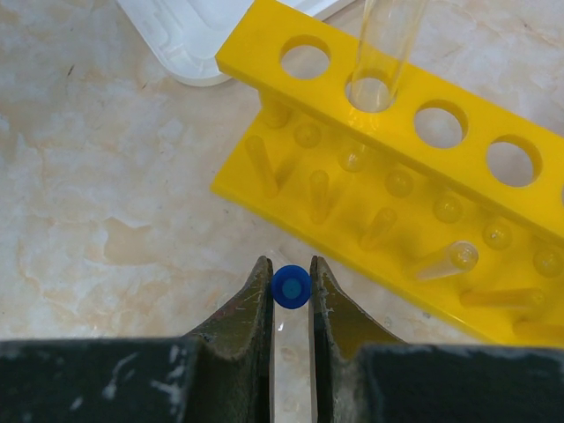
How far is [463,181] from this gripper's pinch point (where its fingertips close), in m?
0.07

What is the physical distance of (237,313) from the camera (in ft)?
0.30

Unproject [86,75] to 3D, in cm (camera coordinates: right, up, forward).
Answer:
(-13.7, 9.6, 27.6)

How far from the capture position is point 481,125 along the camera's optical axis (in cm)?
14.8

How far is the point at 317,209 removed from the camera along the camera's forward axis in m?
0.21

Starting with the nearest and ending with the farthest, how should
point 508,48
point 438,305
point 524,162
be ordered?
point 438,305 < point 524,162 < point 508,48

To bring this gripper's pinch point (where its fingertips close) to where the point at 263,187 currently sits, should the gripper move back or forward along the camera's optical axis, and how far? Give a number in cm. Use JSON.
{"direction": "forward", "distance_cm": 7.0}

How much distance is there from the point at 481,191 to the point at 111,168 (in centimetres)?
22.2

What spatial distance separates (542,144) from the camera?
14.4cm

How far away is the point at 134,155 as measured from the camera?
10.17 inches

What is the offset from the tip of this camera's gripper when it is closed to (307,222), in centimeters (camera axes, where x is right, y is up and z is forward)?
(1.0, 1.5, 7.4)

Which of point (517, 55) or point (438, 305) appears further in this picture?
point (517, 55)

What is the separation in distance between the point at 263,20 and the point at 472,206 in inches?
6.02

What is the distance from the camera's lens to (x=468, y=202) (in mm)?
217

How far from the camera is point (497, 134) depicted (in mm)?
147

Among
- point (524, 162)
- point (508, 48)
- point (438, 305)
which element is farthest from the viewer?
point (508, 48)

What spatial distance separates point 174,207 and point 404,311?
0.16m

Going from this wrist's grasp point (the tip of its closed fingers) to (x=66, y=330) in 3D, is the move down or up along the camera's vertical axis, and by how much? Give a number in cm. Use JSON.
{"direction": "down", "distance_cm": 5.0}

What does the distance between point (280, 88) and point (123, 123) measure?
0.489 feet

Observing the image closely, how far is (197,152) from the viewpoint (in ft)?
0.84

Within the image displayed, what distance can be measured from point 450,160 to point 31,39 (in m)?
0.30

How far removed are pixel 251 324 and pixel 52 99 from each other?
264 millimetres

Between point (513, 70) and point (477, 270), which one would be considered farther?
point (513, 70)

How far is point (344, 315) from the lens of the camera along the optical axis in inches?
3.50

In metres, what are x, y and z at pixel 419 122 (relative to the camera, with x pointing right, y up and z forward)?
(0.091, 0.059, 0.248)

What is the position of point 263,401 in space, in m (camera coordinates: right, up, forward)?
(-0.004, -0.039, 0.078)
